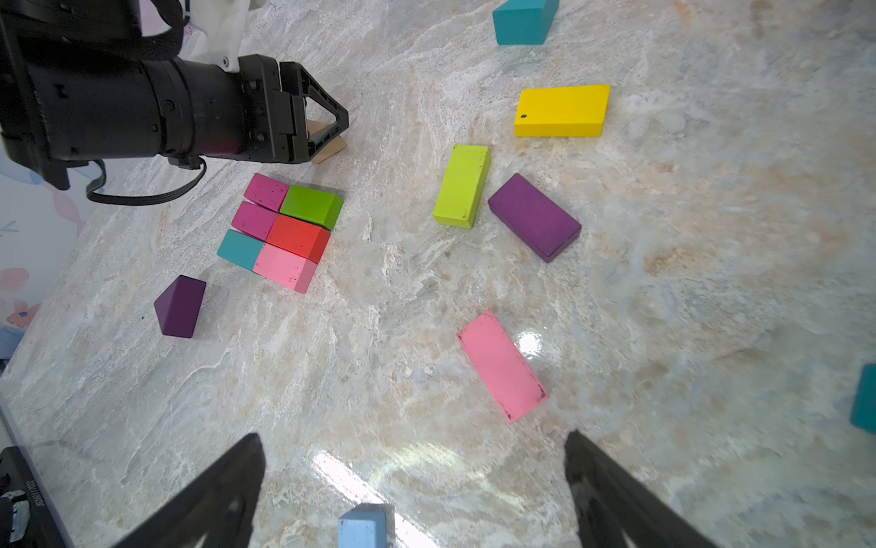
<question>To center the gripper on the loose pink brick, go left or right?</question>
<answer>I'm going with right.</answer>
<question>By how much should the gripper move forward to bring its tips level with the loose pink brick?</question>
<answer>About 8.6 cm along the axis.</answer>
